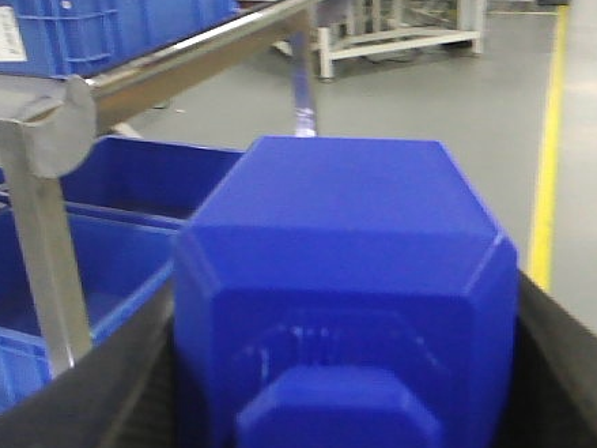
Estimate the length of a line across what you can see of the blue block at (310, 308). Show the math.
Actual size: about 4.4 cm
Endpoints: (177, 301), (513, 319)
Size in the image = sqrt((513 - 177)^2 + (319 - 301)^2) = 336 px
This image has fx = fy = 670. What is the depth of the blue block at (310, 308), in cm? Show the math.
Depth = focal length * actual size / size in the image = 670 * 4.4 / 336 = 8.8 cm
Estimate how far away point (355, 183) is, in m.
0.11
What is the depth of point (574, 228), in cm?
227.1
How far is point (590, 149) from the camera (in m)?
2.89
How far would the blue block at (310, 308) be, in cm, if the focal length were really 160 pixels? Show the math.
Depth = focal length * actual size / size in the image = 160 * 4.4 / 336 = 2.1 cm
